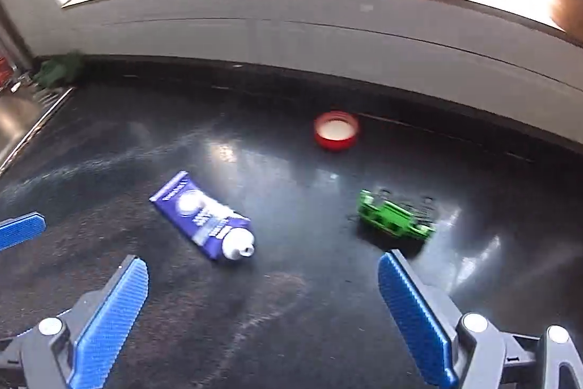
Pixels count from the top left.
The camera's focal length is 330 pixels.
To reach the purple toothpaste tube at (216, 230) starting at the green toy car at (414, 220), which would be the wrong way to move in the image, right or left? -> right
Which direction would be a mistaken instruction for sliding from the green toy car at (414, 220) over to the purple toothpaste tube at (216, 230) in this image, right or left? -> right
